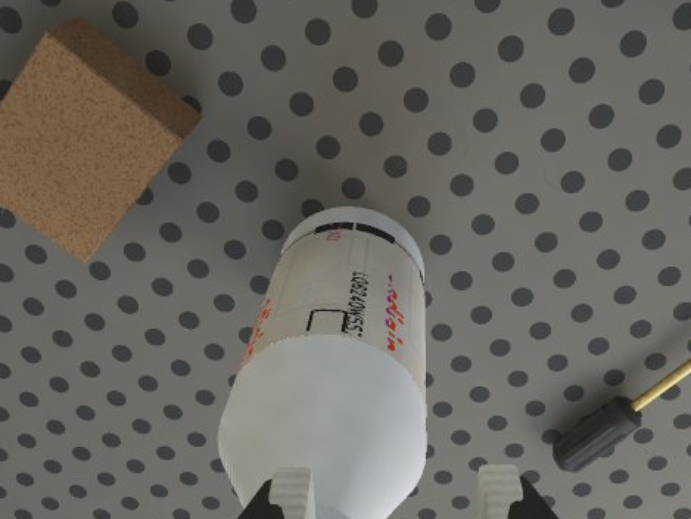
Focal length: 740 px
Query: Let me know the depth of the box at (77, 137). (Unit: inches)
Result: 10.2 in
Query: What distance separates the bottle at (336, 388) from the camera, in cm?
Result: 19.5 cm
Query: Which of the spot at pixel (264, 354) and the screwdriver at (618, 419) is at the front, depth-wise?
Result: the spot at pixel (264, 354)
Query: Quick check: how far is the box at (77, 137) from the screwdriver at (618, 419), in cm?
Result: 24.3 cm
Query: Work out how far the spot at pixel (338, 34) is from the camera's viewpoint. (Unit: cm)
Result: 26.4 cm
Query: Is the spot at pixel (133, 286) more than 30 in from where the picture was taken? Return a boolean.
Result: false
